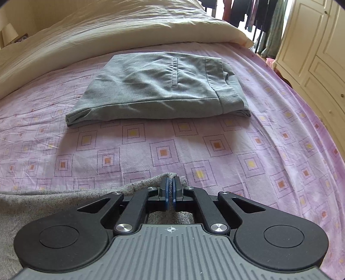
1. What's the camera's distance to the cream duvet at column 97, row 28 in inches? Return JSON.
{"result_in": 18.4}
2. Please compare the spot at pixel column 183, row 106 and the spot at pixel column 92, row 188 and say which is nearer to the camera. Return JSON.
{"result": "spot at pixel column 92, row 188"}
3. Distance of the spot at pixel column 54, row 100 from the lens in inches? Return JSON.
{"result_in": 12.0}
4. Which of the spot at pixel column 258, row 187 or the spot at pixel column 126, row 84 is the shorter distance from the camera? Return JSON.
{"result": "spot at pixel column 258, row 187"}
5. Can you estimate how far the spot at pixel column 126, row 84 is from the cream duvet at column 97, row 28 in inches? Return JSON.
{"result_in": 17.9}
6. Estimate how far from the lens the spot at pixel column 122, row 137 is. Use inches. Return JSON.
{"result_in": 9.4}
